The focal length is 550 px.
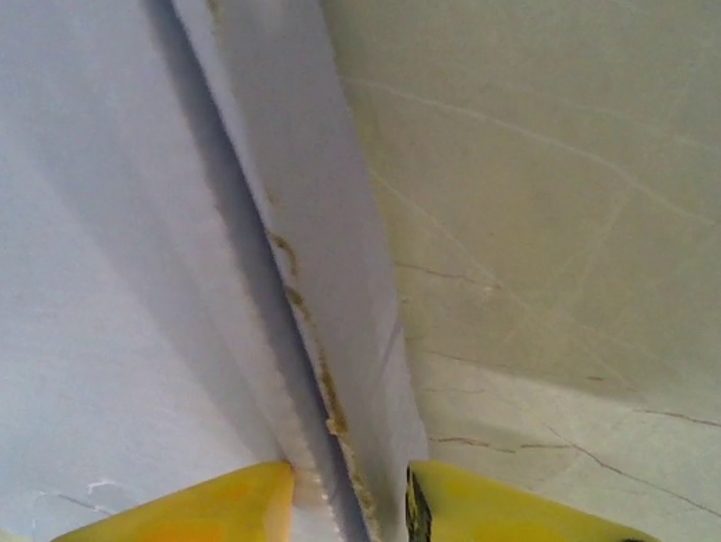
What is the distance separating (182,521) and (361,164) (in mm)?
59

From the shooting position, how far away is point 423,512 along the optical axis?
75mm

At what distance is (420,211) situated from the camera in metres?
0.093

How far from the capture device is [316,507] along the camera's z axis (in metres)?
0.091

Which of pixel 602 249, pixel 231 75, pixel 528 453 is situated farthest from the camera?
pixel 528 453

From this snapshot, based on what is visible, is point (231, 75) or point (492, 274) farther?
point (492, 274)

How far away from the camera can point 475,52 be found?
77mm

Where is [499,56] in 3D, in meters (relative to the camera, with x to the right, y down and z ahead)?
(0.019, -0.029, 0.076)

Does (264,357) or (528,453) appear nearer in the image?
(264,357)

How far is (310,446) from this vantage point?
0.084 meters

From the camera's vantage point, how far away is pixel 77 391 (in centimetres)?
11.4

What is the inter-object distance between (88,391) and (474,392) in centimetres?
8.0

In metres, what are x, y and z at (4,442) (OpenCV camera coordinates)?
(-0.102, 0.049, 0.149)

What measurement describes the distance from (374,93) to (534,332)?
4.8 cm

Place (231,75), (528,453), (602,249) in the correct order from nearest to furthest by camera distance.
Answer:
(231,75), (602,249), (528,453)

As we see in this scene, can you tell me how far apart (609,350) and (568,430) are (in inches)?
0.80

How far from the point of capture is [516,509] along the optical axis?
72 mm

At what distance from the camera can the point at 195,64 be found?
61mm

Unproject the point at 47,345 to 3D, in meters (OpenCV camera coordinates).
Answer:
(-0.064, 0.015, 0.109)

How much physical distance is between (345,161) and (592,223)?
0.038 m

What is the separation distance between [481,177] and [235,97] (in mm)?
41

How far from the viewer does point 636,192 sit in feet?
0.254

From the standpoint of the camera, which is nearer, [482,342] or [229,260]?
[229,260]
